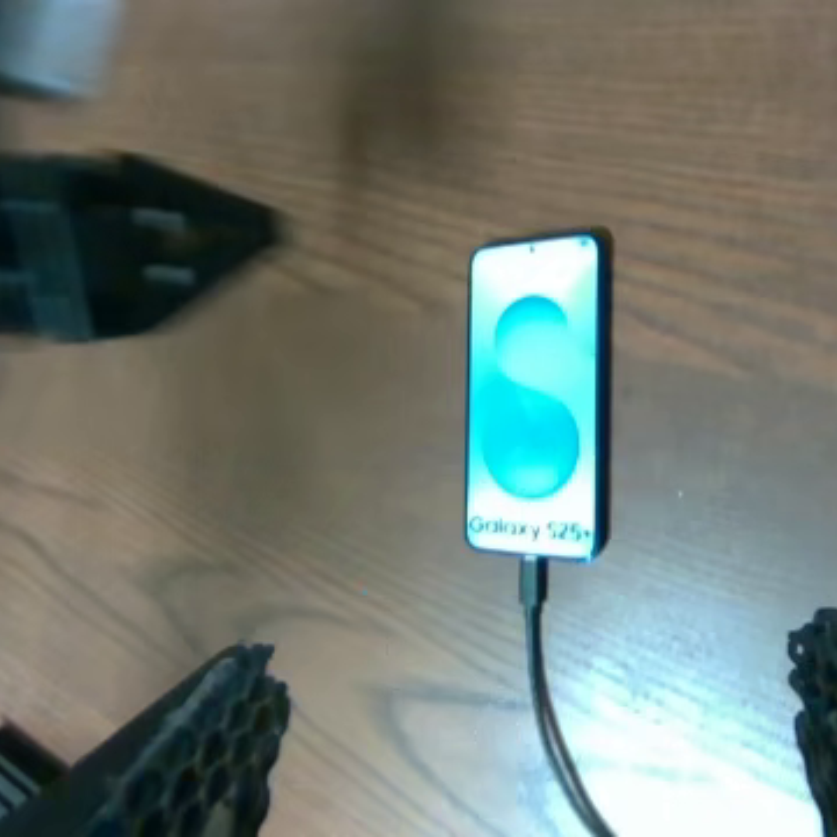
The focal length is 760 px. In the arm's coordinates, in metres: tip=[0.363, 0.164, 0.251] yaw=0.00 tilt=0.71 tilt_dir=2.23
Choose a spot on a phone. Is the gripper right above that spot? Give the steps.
Phone: at (540, 277)
Spot straight below the gripper: (792, 558)
Gap right in the image ≈ -0.112 m
Gap up in the image ≈ 0.134 m
Image right, in the arm's axes = (cos(yaw), sin(yaw)) = (cos(0.00), sin(0.00)) = (1.000, 0.000)
Image up, in the arm's axes = (-sin(yaw), cos(yaw)) = (0.000, 1.000)
Move = gap right × image right + gap up × image up = -0.112 × (1.000, 0.000) + 0.134 × (0.000, 1.000) = (-0.112, 0.134) m
New position = tip + move = (0.363, 0.164) + (-0.112, 0.134) = (0.251, 0.298) m
Distance to move = √((-0.112)² + 0.134²) = 0.175 m
Lined up (within 0.02 m)? 0.175 ≥ 0.02, so no
